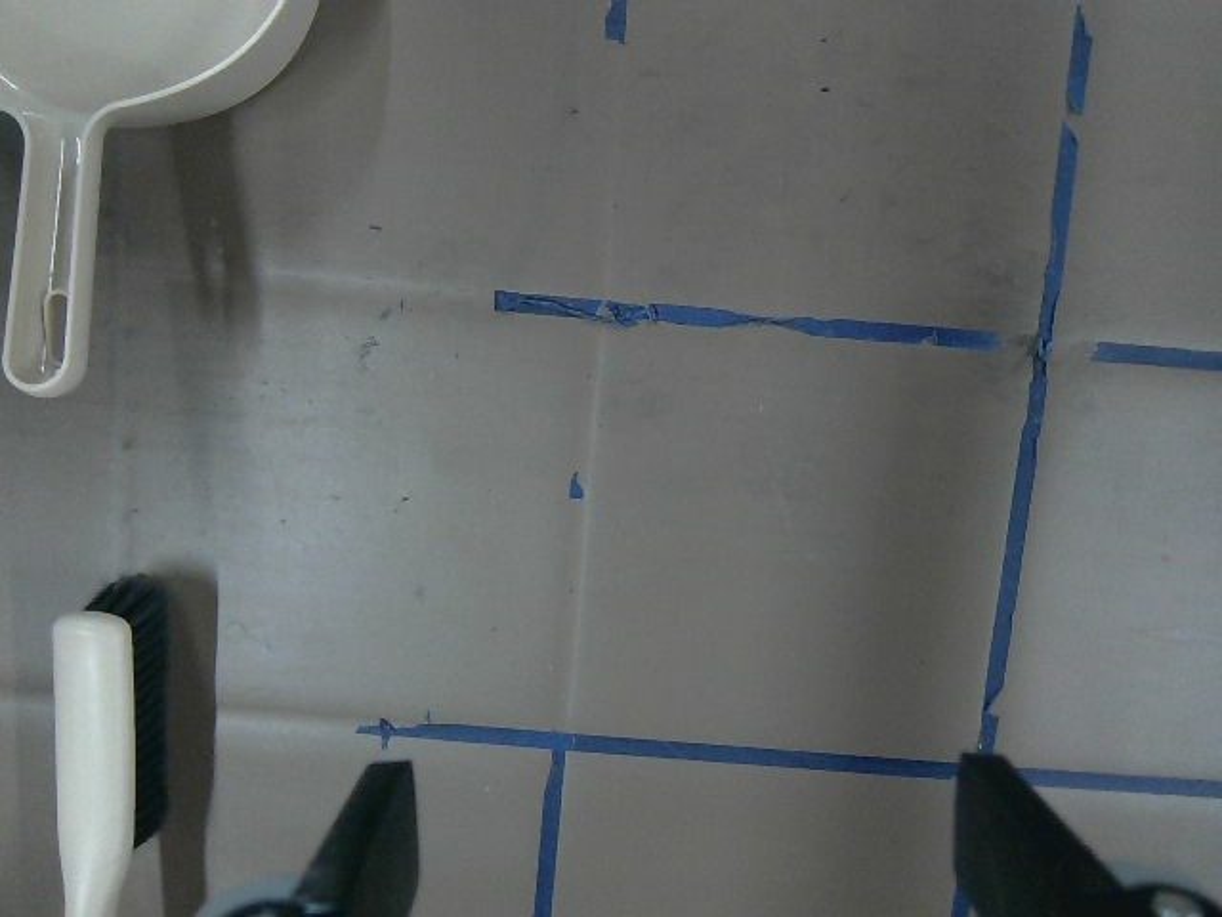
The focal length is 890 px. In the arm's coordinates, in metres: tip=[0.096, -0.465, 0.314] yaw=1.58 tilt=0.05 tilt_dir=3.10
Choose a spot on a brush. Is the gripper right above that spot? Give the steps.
Brush: pixel (111, 644)
Spot straight below the gripper: (638, 528)
Error right in the picture ≈ -0.260 m
Error up in the picture ≈ -0.044 m
Picture right, in the arm's axes = (cos(yaw), sin(yaw)) = (cos(1.58), sin(1.58)) = (-0.009, 1.000)
Picture up, in the arm's axes = (-sin(yaw), cos(yaw)) = (-1.000, -0.009)
Move = error right × picture right + error up × picture up = -0.260 × (-0.009, 1.000) + (-0.044) × (-1.000, -0.009) = (0.046, -0.260) m
Target = tip + move = (0.096, -0.465) + (0.046, -0.260) = (0.142, -0.725) m
Distance to move = √(0.046² + (-0.260)²) = 0.264 m
Lined up (within 0.02 m)? 0.264 ≥ 0.02, so no
